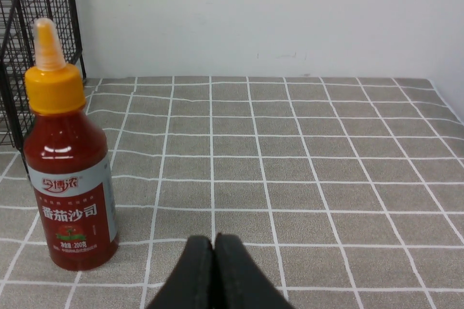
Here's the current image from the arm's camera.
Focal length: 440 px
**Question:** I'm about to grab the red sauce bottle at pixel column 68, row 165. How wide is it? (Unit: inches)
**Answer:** 2.0 in

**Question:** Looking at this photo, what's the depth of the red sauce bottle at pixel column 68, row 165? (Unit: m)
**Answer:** 0.272 m

